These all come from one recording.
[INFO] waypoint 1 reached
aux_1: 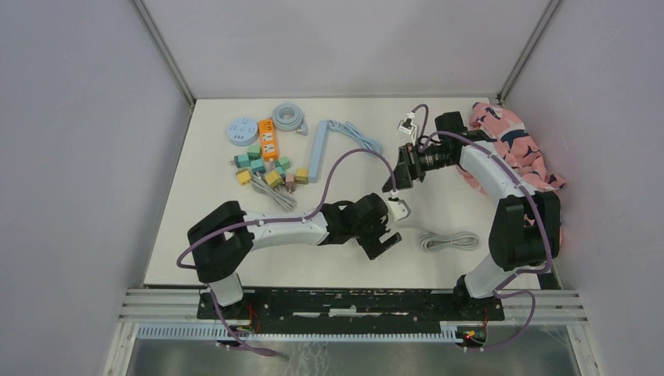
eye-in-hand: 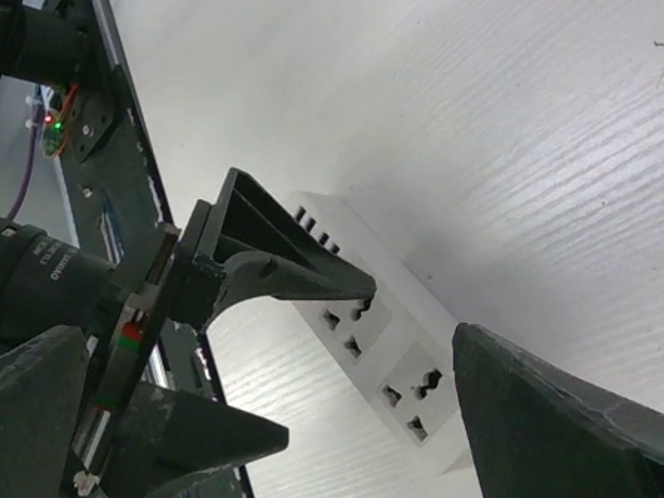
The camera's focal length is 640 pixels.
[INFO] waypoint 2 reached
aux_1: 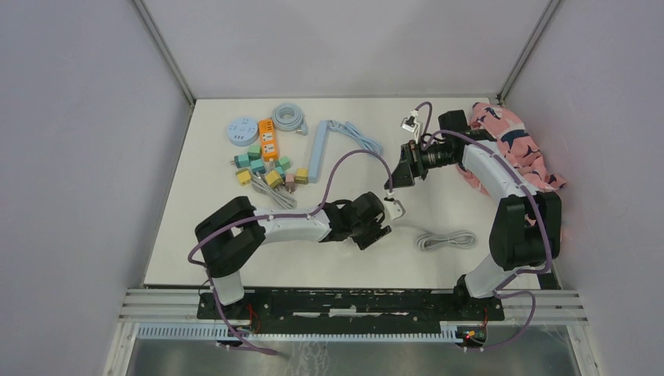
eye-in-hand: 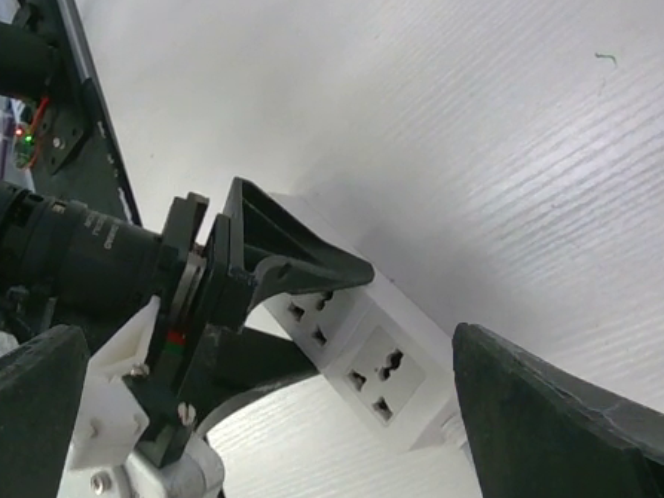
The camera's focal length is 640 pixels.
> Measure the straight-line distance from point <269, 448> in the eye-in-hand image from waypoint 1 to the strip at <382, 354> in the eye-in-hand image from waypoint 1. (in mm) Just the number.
69
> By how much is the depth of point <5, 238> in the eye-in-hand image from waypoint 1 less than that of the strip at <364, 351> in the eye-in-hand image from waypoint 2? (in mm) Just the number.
88
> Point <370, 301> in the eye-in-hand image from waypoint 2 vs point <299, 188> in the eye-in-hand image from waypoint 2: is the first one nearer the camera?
Yep
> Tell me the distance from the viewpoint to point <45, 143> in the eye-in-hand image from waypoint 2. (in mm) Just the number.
556
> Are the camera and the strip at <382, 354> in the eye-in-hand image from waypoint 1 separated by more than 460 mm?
Nope
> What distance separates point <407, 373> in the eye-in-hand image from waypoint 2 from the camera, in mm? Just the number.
289
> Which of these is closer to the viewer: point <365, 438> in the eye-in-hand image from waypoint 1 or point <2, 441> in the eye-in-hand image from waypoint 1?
point <2, 441> in the eye-in-hand image from waypoint 1
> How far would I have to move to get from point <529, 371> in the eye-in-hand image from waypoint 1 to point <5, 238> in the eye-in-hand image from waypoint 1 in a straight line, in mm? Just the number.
182
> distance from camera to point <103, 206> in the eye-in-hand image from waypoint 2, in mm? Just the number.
503
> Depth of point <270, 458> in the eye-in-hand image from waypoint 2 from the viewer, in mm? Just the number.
373
